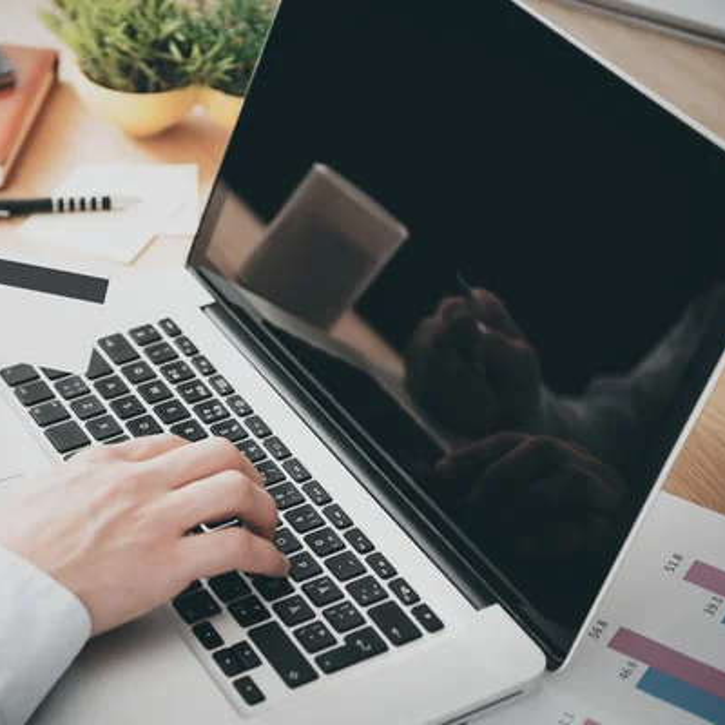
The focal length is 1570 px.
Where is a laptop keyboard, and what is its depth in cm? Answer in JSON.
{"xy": [309, 530], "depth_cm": 80.9}
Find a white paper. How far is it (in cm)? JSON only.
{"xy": [127, 223], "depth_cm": 100.5}
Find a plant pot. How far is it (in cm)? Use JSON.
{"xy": [135, 106], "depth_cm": 104.4}
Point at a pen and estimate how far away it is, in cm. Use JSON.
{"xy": [31, 207], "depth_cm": 99.9}
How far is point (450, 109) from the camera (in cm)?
81.0
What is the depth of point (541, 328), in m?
0.772
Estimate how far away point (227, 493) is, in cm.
77.9
